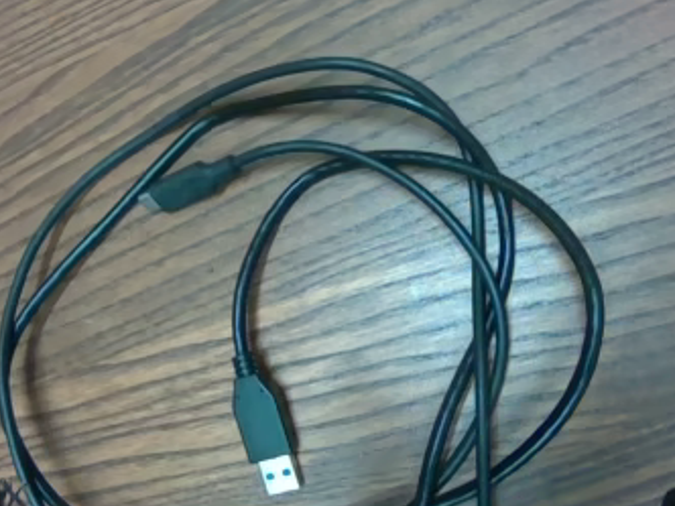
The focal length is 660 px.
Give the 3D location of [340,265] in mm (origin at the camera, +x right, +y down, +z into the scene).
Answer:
(1, 4, 225)

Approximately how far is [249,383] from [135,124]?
0.11 meters

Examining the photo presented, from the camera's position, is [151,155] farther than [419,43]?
Yes

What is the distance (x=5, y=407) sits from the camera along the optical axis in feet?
0.78

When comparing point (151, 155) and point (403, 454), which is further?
point (151, 155)

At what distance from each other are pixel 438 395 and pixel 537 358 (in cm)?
3.3

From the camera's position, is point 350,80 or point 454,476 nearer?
point 454,476

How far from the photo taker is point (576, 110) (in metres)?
0.21

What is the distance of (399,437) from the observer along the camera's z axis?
211 mm

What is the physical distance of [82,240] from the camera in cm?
24.8

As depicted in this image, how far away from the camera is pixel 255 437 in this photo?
0.22 m

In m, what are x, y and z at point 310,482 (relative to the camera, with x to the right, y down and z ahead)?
(-0.009, 0.077, 0.217)

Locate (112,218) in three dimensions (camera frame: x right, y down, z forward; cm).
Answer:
(-8.4, -1.3, 24.7)

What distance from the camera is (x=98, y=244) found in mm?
252

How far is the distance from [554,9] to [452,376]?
124 mm

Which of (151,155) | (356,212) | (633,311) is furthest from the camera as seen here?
(151,155)

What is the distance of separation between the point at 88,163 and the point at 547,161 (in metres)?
0.17

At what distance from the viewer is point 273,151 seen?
231 mm

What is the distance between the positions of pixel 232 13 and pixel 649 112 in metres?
0.15

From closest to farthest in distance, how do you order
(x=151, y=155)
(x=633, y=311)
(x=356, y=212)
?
1. (x=633, y=311)
2. (x=356, y=212)
3. (x=151, y=155)

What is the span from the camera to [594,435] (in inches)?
7.70

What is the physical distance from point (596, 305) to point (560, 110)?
0.06 m

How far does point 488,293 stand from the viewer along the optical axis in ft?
0.69
